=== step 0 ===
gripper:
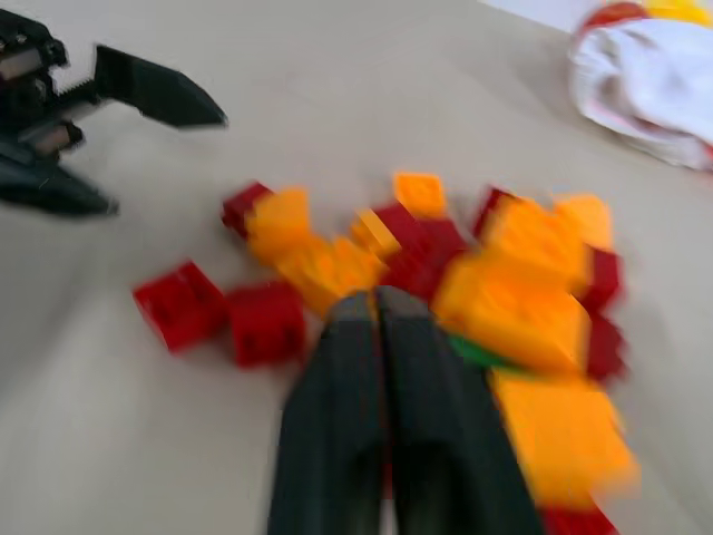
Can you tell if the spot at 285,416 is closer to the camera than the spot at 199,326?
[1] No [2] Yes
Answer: 2
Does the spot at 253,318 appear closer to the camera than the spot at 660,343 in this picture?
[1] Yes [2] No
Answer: 1
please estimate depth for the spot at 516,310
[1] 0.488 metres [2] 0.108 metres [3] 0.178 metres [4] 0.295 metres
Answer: 3
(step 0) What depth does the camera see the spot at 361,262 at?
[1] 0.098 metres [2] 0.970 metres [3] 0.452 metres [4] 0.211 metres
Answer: 4
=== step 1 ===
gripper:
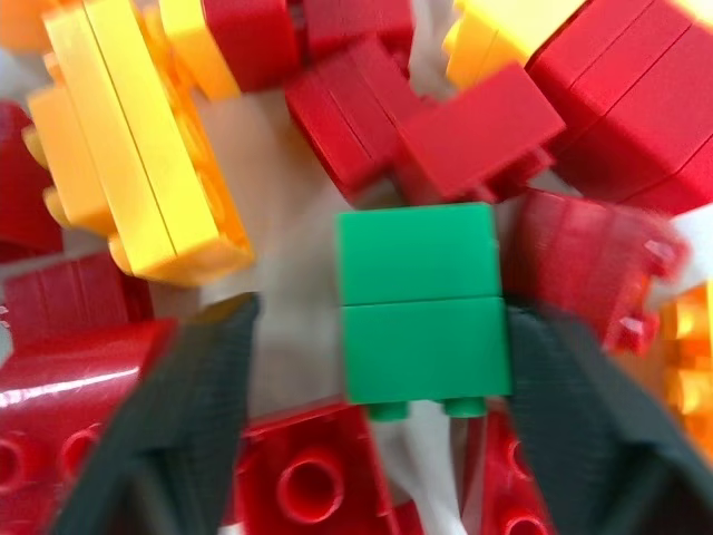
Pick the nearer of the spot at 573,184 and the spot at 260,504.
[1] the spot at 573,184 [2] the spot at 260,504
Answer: 2
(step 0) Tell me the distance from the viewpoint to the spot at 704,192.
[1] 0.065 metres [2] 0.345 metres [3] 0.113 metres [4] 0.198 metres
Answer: 2
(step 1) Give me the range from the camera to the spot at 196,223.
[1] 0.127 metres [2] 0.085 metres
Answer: 2
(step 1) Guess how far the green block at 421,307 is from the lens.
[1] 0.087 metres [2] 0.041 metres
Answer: 1
